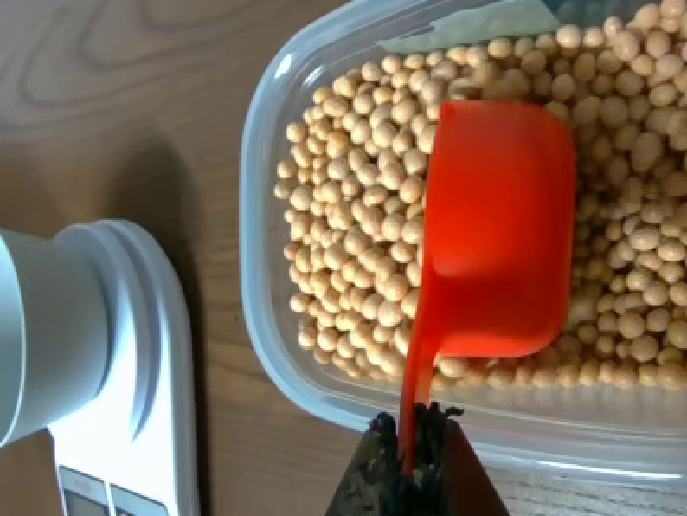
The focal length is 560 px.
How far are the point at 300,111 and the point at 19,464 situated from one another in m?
0.490

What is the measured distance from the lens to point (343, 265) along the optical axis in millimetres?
175

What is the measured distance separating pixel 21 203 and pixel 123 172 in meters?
0.180

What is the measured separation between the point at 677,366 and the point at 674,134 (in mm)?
54

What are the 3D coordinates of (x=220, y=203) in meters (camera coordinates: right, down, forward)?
(-0.067, -0.030, 0.322)

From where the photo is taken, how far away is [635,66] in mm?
128

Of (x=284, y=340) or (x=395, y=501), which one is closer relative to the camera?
(x=395, y=501)

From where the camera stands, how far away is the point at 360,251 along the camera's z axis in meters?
0.171

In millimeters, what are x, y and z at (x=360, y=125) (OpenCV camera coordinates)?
(6, -40, 172)

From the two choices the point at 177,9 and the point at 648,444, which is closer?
the point at 648,444

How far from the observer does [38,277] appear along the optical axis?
0.293 meters

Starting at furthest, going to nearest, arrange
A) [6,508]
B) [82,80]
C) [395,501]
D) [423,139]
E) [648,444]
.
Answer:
1. [6,508]
2. [82,80]
3. [423,139]
4. [648,444]
5. [395,501]

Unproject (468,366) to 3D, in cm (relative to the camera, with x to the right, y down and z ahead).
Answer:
(3.3, 2.9, 14.6)

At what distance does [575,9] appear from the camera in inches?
5.23

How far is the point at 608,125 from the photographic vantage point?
133mm

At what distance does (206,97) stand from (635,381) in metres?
0.280

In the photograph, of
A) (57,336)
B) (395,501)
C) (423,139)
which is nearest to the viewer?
(395,501)

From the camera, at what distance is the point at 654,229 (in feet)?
0.419

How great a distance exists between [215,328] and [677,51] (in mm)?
264

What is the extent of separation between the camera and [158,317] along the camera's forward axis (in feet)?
1.043

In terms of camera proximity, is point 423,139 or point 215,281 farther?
point 215,281

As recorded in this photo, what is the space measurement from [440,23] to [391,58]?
2.0cm

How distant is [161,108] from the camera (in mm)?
366
